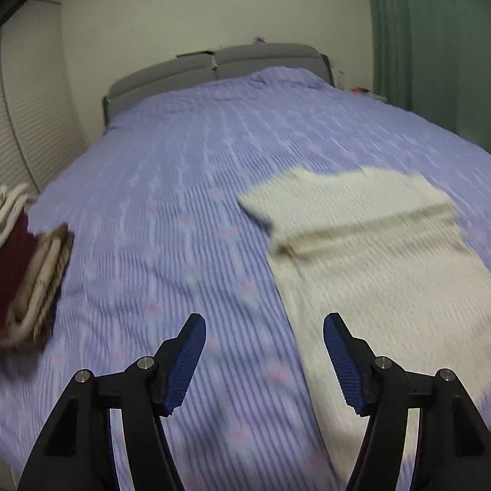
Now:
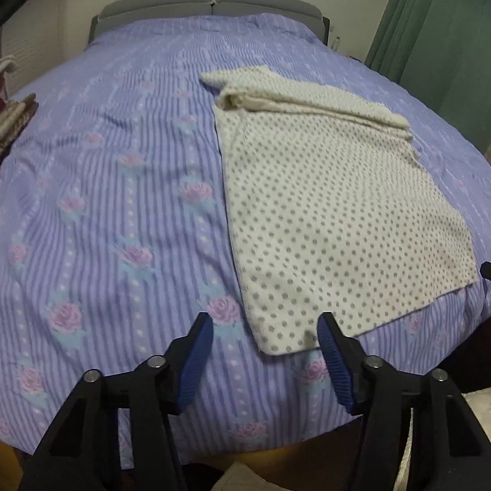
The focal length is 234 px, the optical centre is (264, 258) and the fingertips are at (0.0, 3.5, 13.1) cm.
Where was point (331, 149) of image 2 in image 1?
[389, 284]
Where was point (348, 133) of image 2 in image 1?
[400, 248]
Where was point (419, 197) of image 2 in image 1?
[471, 298]
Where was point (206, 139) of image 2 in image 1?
[273, 312]
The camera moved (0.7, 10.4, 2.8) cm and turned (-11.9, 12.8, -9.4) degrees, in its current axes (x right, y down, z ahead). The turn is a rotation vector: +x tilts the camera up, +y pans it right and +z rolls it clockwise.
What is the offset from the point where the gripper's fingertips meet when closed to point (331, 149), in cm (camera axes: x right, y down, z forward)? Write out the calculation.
Match in image 1: (389, 284)
Lens distortion: too large to triangulate
Depth ≈ 20.6 cm
Right of the camera ≈ 6.6 cm
Down from the camera ≈ -10.7 cm
From the fingertips = (right, down, depth) − fingertips = (6.6, -10.7, 20.6) − (0.0, 3.5, 13.1) = (6.6, -14.2, 7.5) cm
Between the fingers? no
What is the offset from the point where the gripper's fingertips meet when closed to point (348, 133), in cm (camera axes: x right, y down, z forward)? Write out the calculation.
Match in image 1: (400, 248)
Lens distortion: too large to triangulate
Depth ≈ 22.9 cm
Right of the camera ≈ 9.7 cm
Down from the camera ≈ -14.4 cm
From the fingertips = (right, down, depth) − fingertips = (9.7, -14.4, 22.9) − (0.0, 3.5, 13.1) = (9.7, -17.9, 9.8) cm
Between the fingers? no
